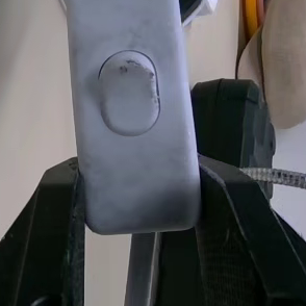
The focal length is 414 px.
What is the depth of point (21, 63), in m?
0.21
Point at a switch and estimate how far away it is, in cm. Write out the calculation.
Position in the image: (133, 153)
Endpoints: (73, 108), (190, 95)
Size in the image = sqrt((190 - 73)**2 + (108 - 95)**2) = 118 px
Actual size ~ 2.4 cm
Distance from the camera = focal length * actual size / size in the image = 414 * 2.4 / 118 = 8.4 cm
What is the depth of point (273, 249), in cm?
6.3
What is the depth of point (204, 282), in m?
0.08
